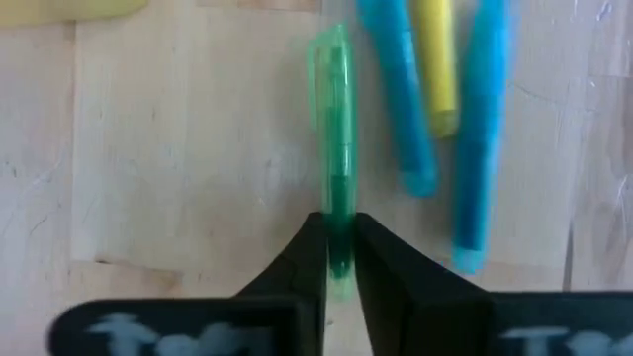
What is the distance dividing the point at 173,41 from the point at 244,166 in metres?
0.05

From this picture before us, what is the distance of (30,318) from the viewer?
114mm

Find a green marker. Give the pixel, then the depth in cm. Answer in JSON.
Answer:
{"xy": [336, 148], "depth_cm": 9.7}

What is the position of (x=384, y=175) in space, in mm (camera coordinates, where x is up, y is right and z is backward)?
(0, 21, -99)

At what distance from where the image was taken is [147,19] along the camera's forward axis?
0.10m

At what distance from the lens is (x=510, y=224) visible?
0.330 feet

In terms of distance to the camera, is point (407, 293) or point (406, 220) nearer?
point (407, 293)

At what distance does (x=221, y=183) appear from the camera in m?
0.11

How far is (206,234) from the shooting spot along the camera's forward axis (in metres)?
0.11

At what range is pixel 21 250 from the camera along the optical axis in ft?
0.37

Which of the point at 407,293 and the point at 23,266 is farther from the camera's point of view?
the point at 23,266

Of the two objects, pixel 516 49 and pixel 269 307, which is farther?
pixel 516 49

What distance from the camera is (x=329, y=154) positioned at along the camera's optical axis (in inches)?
3.88

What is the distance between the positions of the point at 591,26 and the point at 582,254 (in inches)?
2.73

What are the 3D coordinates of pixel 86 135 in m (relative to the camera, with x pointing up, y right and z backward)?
(0.013, -0.077, -0.108)

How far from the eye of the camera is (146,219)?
108 mm

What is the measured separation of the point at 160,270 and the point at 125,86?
0.06 metres

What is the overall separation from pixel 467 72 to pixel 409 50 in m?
0.02
